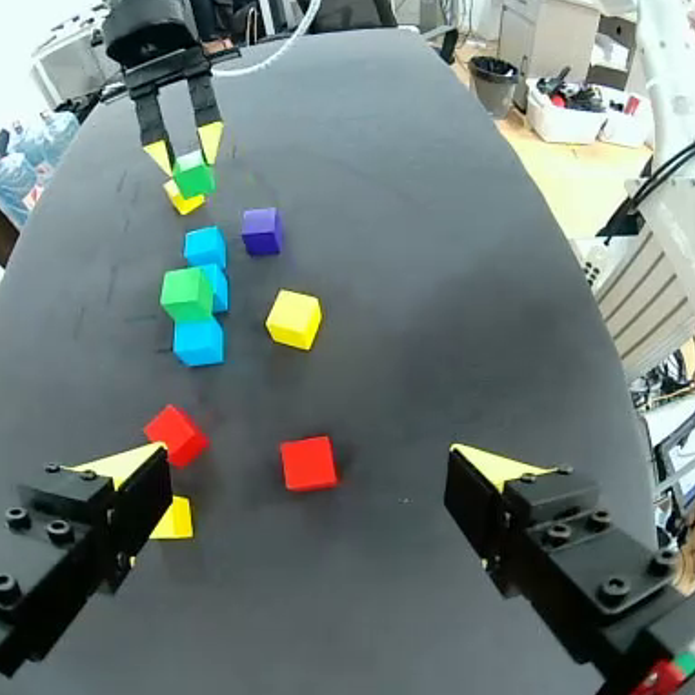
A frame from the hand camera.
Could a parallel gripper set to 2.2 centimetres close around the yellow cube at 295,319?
No
